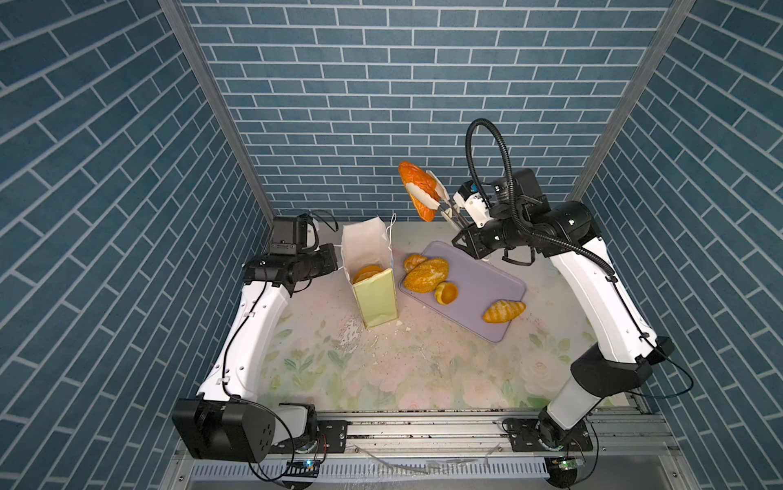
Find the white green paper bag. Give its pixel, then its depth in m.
(367, 243), 0.932 m
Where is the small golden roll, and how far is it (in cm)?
(411, 262), 104.3 cm
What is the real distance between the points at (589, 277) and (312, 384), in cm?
74.9
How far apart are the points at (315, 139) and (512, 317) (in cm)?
86.5
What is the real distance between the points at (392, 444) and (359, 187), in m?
0.84
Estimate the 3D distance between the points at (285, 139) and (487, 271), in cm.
83.6
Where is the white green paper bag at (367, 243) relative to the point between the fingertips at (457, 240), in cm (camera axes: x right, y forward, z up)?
-23.9, 24.7, 0.0
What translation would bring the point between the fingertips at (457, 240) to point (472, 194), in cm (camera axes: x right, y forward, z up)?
1.0, -10.3, 8.6
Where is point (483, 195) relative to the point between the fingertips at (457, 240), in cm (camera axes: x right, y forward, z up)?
3.1, -10.9, 8.3
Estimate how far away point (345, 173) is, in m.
1.10
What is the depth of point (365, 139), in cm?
100.6
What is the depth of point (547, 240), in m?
0.44
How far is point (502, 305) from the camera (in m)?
0.94
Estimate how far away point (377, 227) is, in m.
0.91
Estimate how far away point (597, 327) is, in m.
0.45
